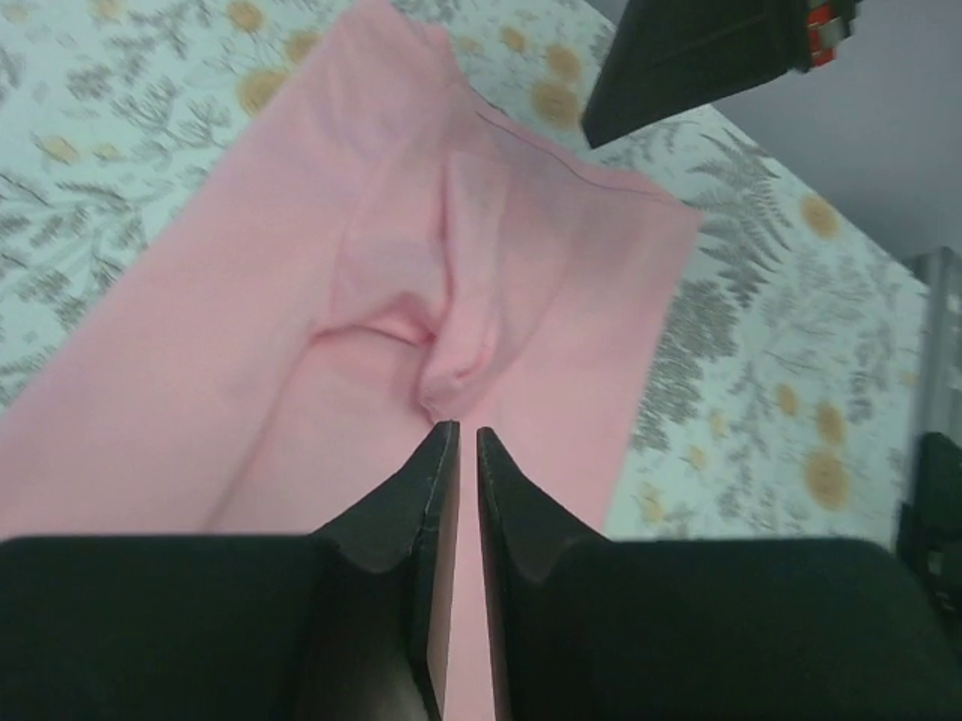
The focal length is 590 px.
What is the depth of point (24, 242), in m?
0.25
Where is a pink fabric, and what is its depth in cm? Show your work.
Location: (393, 263)
Edge pixels: (154, 245), (608, 498)
Size in the image = √((608 − 154)² + (498 − 245)²) = 520 px
Actual size ≈ 25.5 cm
Depth = focal length × actual size ÷ size in the image = 590 × 25.5 ÷ 520 = 28.9 cm
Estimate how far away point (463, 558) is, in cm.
27.5
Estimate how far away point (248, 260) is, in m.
0.28
